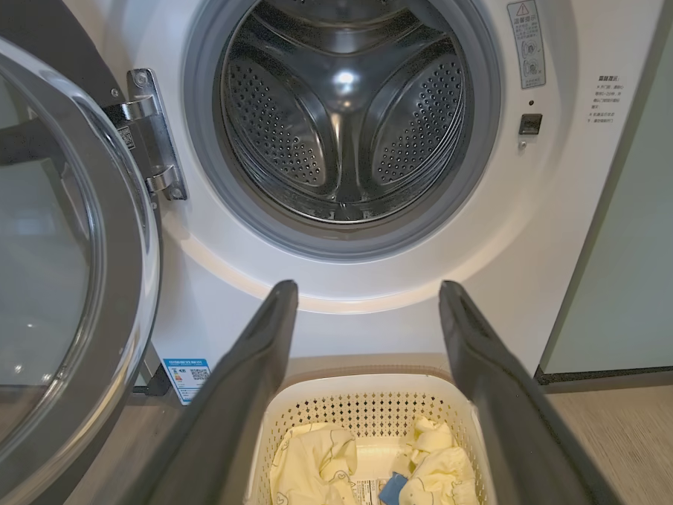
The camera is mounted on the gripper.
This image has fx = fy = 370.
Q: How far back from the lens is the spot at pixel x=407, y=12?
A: about 35.7 centimetres
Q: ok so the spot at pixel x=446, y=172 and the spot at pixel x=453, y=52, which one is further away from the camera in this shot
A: the spot at pixel x=446, y=172
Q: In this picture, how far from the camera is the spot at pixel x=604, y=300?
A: about 47.5 centimetres
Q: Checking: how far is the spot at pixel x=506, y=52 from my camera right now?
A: about 32.6 centimetres
